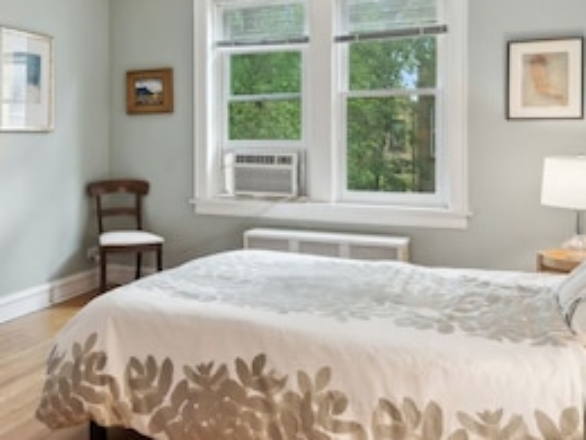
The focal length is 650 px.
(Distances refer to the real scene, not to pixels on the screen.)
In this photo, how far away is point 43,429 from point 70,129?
260 centimetres

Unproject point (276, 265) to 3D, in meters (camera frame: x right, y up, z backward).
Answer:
(-0.10, -0.21, -3.24)

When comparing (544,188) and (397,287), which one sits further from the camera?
(544,188)

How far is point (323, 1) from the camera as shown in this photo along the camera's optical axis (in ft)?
15.0

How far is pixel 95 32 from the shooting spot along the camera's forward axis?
4.86 metres

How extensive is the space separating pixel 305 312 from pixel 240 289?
0.40 m

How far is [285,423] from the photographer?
7.29ft

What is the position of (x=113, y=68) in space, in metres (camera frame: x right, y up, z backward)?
(-1.49, 1.25, -5.09)

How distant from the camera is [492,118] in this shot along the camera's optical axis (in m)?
4.37

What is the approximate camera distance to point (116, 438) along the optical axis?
2648 millimetres

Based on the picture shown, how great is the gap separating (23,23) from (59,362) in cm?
261

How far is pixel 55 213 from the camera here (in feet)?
14.8

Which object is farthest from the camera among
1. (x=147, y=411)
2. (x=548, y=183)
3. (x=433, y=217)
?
(x=433, y=217)

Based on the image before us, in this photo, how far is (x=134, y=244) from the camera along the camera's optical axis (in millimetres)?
4512

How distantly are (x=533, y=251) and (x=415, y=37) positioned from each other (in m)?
1.55

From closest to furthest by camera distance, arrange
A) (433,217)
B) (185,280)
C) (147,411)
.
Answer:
(147,411)
(185,280)
(433,217)

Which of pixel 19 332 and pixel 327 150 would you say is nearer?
pixel 19 332

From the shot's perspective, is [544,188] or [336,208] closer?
[544,188]

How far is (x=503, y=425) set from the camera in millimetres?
2050

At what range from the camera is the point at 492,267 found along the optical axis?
445cm

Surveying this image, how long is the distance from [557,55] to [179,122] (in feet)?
8.49

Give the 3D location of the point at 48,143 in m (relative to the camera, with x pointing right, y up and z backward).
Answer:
(-1.76, 0.54, -4.40)

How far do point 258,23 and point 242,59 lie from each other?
0.30 metres
